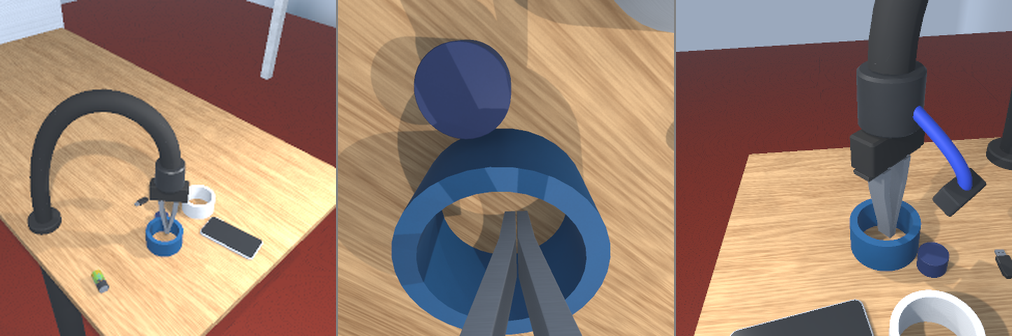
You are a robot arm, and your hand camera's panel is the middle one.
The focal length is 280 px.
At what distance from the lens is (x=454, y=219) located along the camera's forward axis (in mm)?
176

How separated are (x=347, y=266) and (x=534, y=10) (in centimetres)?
19.3

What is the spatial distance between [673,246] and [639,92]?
4.27 inches

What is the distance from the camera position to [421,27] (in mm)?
131

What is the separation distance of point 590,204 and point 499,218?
2.93 inches

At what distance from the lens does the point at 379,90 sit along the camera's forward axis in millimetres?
143

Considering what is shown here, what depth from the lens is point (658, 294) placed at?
7.94 inches

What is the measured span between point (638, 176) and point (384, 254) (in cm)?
16.7

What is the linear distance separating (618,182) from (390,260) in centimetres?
15.4

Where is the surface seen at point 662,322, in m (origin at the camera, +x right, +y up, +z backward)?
(0.121, -0.119, -0.214)

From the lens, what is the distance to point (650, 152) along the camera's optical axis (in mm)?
154

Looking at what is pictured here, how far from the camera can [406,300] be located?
20.7 centimetres

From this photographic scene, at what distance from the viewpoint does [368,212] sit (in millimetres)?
175

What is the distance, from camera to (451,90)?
118mm

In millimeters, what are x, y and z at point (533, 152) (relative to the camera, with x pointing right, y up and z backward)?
(12, 7, -125)

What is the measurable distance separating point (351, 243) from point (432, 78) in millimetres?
130

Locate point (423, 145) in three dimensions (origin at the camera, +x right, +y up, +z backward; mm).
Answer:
(-44, 12, -155)

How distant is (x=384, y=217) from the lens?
176 mm
